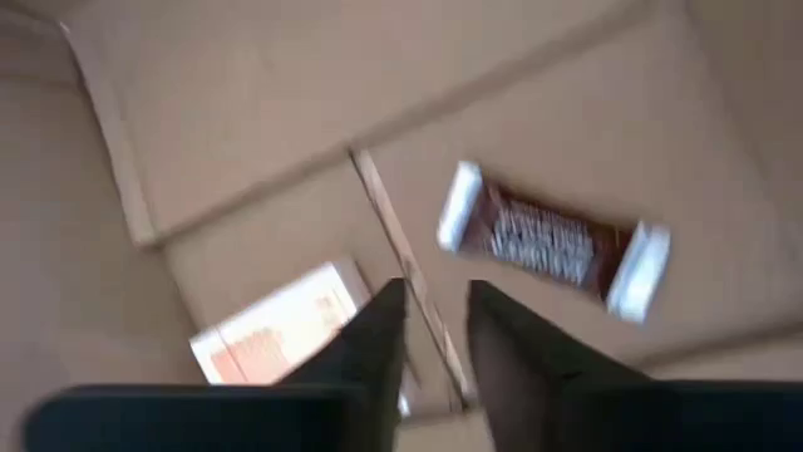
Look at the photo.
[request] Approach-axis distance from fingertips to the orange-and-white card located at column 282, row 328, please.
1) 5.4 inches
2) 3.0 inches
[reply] 2) 3.0 inches
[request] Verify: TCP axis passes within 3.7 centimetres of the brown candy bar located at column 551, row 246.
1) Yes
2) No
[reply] 2) No
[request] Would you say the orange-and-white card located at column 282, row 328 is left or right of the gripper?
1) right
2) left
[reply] 2) left
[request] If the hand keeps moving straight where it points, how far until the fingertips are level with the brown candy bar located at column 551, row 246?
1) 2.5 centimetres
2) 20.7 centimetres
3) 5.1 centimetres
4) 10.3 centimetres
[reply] 3) 5.1 centimetres
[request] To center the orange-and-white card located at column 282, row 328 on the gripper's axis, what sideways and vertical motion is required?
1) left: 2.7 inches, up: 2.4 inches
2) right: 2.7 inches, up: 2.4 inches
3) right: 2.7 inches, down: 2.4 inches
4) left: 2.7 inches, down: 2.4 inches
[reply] 4) left: 2.7 inches, down: 2.4 inches
